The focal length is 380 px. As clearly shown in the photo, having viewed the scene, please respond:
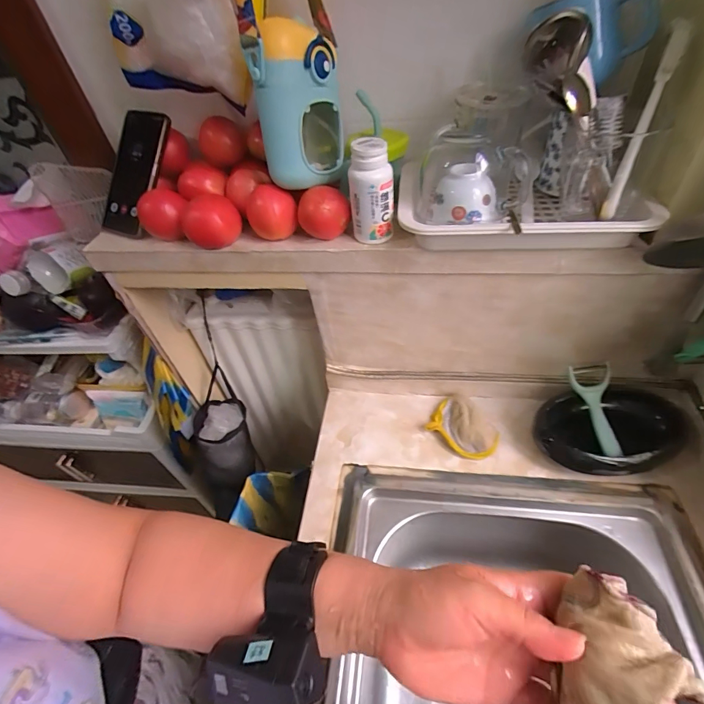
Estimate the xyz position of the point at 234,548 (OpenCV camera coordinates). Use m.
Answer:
(-0.086, 0.146, 0.286)

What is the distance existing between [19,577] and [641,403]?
0.66m

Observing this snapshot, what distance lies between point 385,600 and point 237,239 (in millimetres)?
418

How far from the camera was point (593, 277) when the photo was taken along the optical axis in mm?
433

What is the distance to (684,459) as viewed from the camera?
0.47 meters

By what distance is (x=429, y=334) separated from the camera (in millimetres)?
546

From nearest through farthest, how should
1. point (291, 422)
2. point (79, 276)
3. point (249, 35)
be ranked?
point (249, 35) → point (79, 276) → point (291, 422)

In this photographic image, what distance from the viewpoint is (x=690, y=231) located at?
1.106 feet

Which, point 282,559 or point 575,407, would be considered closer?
point 282,559

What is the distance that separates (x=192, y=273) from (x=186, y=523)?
32.2 cm

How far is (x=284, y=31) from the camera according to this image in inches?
14.04

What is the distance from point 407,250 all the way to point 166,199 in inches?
11.78

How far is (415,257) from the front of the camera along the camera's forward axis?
0.45m

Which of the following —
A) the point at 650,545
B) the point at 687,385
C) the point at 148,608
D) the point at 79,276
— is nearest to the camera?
the point at 148,608

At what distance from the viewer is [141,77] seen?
41.0 cm

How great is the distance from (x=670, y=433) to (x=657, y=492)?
8.0 cm

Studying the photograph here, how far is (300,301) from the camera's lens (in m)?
0.60

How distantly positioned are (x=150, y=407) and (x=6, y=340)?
0.863 feet

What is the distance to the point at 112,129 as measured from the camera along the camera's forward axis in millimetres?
523

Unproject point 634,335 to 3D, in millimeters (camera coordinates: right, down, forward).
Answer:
(369, -21, 476)

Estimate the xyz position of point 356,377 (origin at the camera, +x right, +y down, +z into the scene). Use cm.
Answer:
(0.8, 4.1, 61.1)

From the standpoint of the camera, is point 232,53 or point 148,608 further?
point 232,53

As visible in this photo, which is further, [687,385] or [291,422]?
[291,422]
